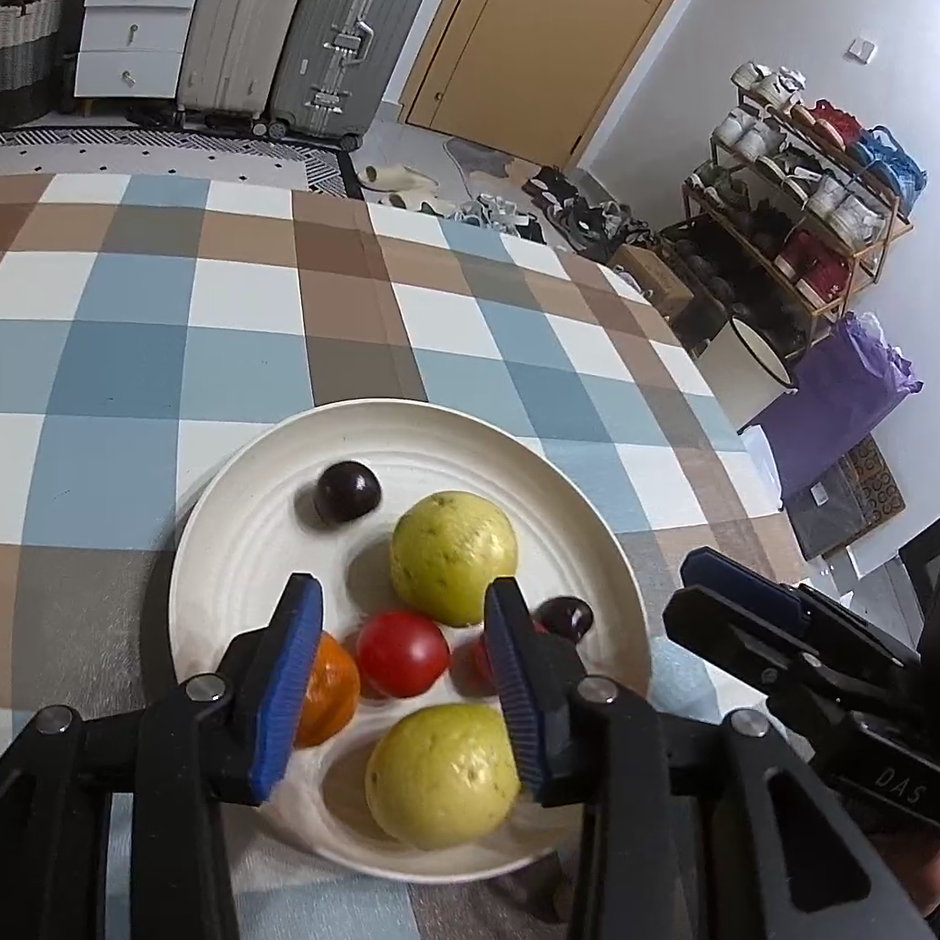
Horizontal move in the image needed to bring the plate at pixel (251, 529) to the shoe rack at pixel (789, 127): right.
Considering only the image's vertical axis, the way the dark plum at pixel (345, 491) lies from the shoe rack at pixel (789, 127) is down.
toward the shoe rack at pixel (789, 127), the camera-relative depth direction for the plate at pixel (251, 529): farther
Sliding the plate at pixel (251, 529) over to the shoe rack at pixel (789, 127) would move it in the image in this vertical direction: up.
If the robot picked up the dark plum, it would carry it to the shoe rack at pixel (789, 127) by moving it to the right in the frame.
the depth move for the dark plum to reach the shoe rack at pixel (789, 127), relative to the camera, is farther
